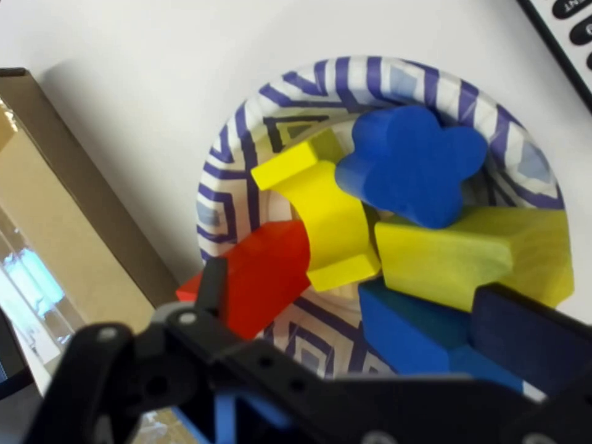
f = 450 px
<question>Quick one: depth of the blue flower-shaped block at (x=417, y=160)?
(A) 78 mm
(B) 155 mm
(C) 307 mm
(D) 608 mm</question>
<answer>(B) 155 mm</answer>
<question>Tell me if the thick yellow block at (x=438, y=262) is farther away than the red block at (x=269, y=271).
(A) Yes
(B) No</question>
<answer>(B) No</answer>
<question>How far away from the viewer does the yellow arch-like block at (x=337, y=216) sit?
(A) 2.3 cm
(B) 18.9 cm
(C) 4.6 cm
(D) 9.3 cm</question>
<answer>(B) 18.9 cm</answer>
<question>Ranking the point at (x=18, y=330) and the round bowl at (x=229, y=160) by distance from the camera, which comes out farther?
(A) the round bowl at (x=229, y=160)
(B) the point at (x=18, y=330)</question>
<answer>(B) the point at (x=18, y=330)</answer>
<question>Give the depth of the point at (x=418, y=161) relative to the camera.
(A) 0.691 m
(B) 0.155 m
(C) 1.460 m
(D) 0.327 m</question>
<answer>(B) 0.155 m</answer>
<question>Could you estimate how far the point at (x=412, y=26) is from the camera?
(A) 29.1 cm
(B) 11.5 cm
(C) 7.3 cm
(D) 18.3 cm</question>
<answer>(D) 18.3 cm</answer>
